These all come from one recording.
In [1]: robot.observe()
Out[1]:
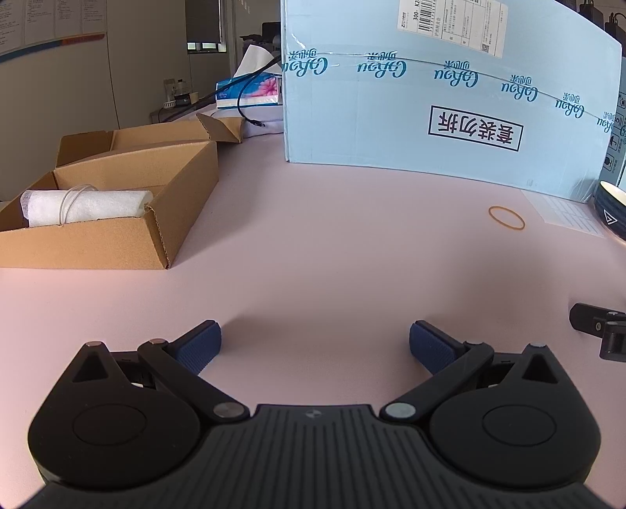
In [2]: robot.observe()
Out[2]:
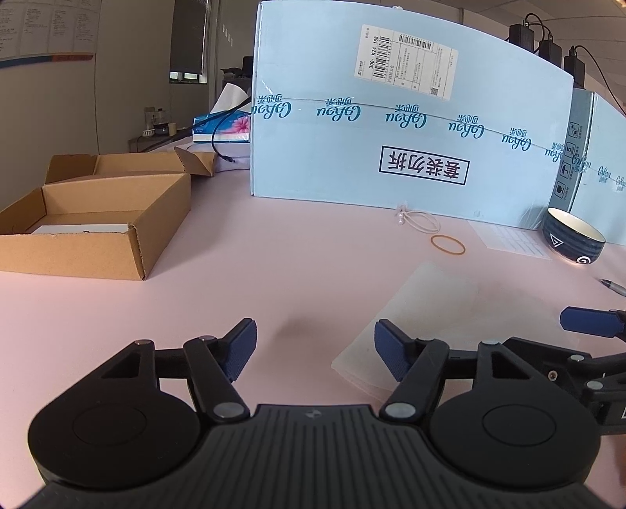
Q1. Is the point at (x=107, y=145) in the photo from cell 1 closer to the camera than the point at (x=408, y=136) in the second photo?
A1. no

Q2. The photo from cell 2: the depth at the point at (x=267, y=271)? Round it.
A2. ~10 in

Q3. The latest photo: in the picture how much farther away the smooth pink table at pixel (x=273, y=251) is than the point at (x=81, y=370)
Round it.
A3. ~6 in

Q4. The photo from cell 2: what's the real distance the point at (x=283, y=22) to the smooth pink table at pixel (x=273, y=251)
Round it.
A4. ~11 in

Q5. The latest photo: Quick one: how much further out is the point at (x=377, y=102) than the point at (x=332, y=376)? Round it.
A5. ~7 in

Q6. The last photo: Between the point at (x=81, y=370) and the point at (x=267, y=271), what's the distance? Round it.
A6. ~7 in

